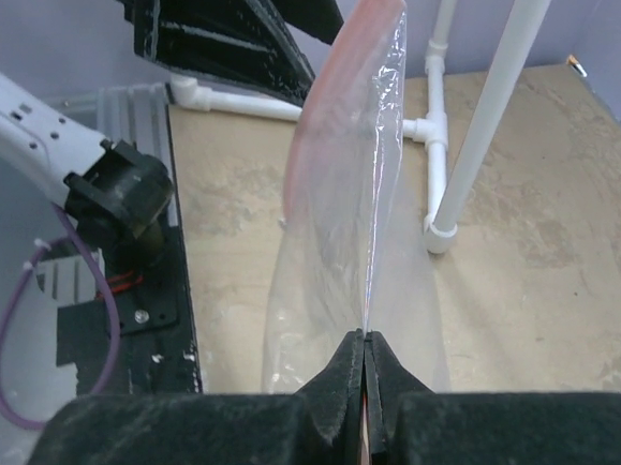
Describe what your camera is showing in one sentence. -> A black gripper at the bottom edge pinches a clear plastic bag with a pinkish-red edge, with another black gripper near the bag's top, white pipes, a tan surface and a white arm part with a purple cable around it.
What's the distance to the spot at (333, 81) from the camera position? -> ~17.9 cm
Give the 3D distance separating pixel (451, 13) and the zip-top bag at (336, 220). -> ~65.3 cm
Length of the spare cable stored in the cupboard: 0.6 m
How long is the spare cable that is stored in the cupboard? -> The spare cable in the cupboard is 0.6 m long.
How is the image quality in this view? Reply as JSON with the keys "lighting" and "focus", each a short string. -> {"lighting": "fairly even indoor light with shiny glints on the plastic", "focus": "slightly soft"}
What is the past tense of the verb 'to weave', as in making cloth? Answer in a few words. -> Wove
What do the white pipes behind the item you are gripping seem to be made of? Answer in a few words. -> White plastic, probably PVC
